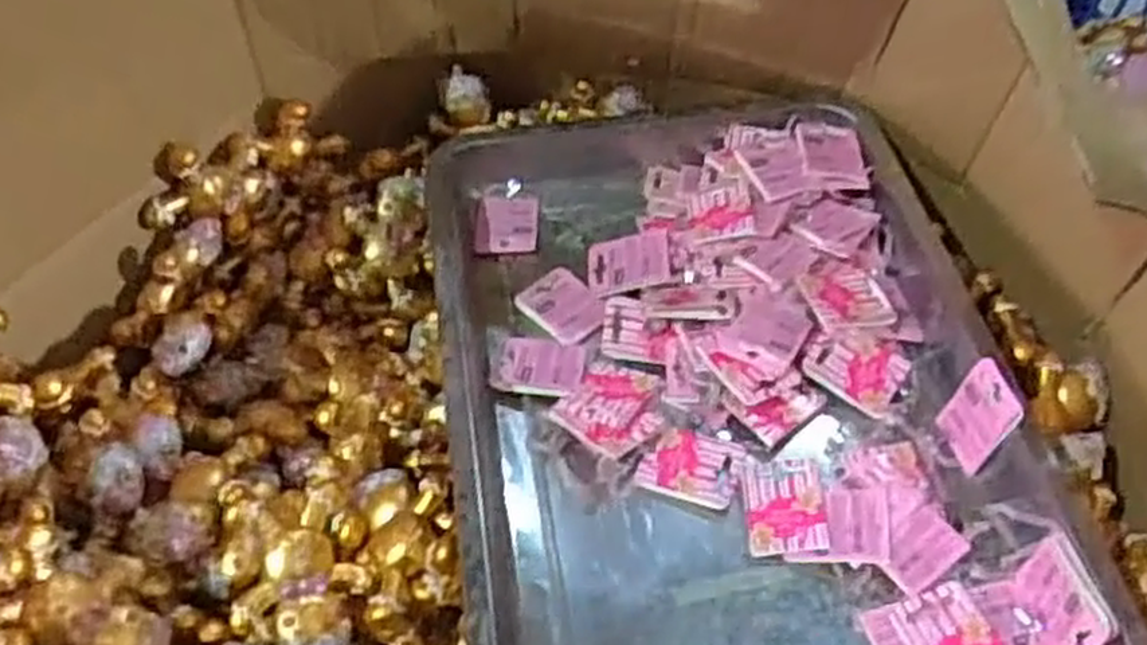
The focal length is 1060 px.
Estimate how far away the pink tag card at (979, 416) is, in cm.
63.1
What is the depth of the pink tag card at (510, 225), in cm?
78.7
